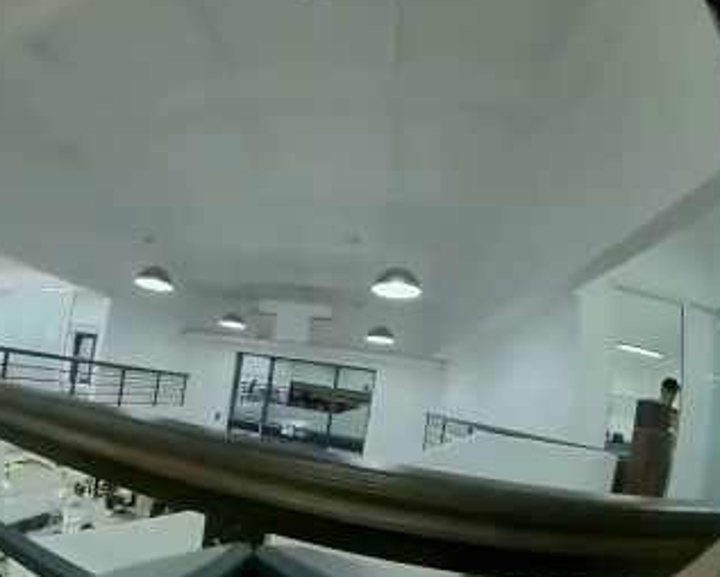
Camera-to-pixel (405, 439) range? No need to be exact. 23 feet
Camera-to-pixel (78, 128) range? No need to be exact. 10 feet
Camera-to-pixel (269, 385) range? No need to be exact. 25 feet
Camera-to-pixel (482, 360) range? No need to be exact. 17 feet
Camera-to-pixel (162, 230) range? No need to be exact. 17 feet
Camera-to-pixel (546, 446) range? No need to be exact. 5 feet
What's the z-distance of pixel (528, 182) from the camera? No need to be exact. 11 feet
